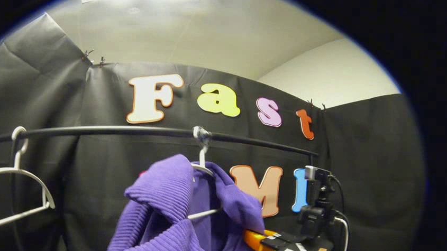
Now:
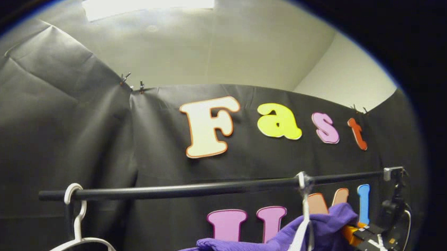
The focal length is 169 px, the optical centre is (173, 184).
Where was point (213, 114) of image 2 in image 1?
[157, 88]
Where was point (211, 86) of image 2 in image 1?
[165, 65]
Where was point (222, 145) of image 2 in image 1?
[160, 114]
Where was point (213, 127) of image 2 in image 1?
[155, 98]
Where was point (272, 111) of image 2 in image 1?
[215, 90]
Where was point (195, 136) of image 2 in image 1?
[136, 105]
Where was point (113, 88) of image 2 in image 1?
[74, 62]
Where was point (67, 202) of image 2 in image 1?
[13, 139]
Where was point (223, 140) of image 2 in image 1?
[161, 110]
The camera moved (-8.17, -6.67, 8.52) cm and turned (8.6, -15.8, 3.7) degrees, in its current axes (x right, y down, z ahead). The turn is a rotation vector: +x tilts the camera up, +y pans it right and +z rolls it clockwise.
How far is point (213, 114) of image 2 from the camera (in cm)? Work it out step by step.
Same point in image 1: (157, 88)
Lens distortion: too large to triangulate
Estimated depth: about 67.3 cm
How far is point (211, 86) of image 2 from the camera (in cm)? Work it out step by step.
Same point in image 1: (165, 65)
Lens distortion: too large to triangulate
Estimated depth: about 74.9 cm
